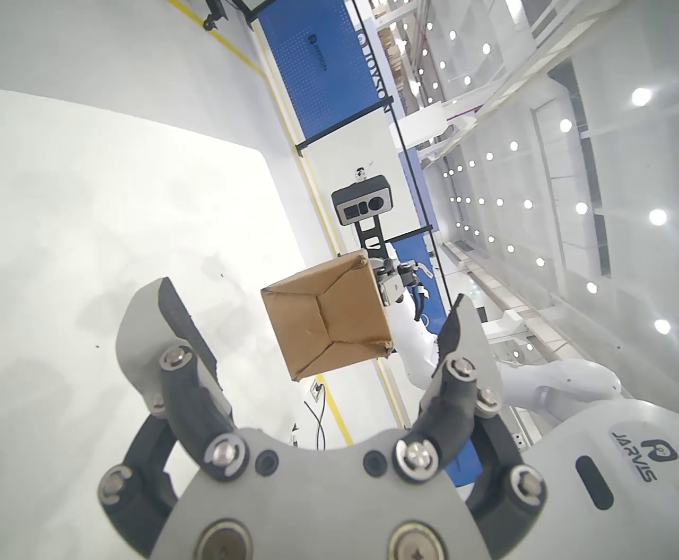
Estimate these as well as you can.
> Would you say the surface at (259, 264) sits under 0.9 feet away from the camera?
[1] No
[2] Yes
1
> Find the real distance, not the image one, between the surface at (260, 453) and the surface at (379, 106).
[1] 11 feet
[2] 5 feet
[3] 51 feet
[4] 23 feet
1
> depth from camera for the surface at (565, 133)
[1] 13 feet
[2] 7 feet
1
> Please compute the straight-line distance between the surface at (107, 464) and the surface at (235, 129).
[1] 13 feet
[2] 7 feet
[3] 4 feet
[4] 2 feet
2
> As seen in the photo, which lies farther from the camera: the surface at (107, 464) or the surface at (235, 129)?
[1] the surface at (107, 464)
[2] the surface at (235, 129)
2
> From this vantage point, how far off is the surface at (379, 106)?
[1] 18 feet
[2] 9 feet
2
